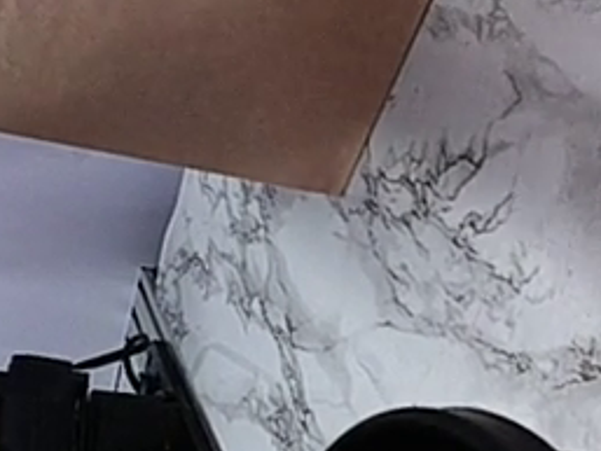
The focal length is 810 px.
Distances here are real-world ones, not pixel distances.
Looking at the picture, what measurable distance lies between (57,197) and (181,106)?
389 mm

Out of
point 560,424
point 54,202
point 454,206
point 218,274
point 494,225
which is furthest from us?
point 54,202

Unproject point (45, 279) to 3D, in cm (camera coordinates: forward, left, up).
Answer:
(72.0, 23.6, -4.7)

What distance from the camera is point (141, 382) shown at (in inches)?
24.94

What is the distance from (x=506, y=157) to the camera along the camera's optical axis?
280mm

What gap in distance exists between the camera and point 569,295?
23.9cm

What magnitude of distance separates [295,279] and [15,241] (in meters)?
0.38

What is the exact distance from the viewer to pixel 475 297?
0.28 m

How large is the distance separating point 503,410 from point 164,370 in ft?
1.25

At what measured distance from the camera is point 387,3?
0.34 meters

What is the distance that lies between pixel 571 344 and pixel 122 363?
55.7 centimetres

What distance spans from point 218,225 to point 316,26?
0.25 meters

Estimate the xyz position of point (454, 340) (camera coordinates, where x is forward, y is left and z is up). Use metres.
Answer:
(0.290, -0.057, -0.042)

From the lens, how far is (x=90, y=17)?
312mm

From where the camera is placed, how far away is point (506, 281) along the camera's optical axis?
268 millimetres

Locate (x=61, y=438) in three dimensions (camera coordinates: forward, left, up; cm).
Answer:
(49.2, 15.5, -13.5)

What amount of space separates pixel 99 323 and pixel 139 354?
0.09 metres

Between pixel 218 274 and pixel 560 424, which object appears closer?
pixel 560 424

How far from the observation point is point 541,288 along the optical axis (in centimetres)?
25.1

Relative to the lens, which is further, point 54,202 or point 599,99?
point 54,202

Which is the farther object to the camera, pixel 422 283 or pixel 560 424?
pixel 422 283

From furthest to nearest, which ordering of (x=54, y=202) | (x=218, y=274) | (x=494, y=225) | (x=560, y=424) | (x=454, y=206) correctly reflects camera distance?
(x=54, y=202), (x=218, y=274), (x=454, y=206), (x=494, y=225), (x=560, y=424)

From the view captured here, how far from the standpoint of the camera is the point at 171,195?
73.3 cm
